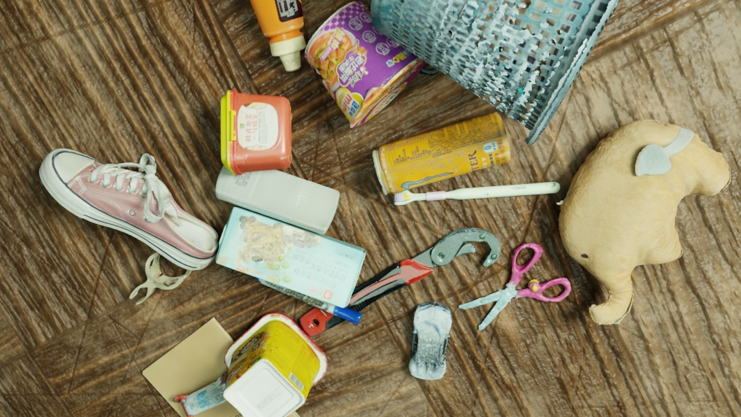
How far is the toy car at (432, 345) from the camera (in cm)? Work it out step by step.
Opposite edges: (434, 301), (426, 379)
Actual size across the view ≈ 10.0 cm
Apparent size = √((434 − 426)² + (379 − 301)²) = 78 px
Focal length ≈ 640 px
Distance from the camera = focal length × actual size / apparent size = 640 × 10.0 / 78 = 82.1 cm
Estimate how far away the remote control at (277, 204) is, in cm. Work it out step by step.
Opposite edges: (218, 175), (334, 215)
Actual size across the view ≈ 15.1 cm
Apparent size = √((334 − 218)² + (215 − 175)²) = 123 px
Distance from the camera = focal length × actual size / apparent size = 640 × 15.1 / 123 = 78.6 cm
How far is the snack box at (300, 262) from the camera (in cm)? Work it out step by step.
Opposite edges: (221, 234), (357, 279)
Actual size across the view ≈ 17.9 cm
Apparent size = √((357 − 221)² + (279 − 234)²) = 143 px
Distance from the camera = focal length × actual size / apparent size = 640 × 17.9 / 143 = 80.1 cm
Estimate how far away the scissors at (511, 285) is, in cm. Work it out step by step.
Opposite edges: (461, 309), (535, 243)
Actual size across the view ≈ 12.1 cm
Apparent size = √((535 − 461)² + (309 − 243)²) = 99 px
Distance from the camera = focal length × actual size / apparent size = 640 × 12.1 / 99 = 78.2 cm
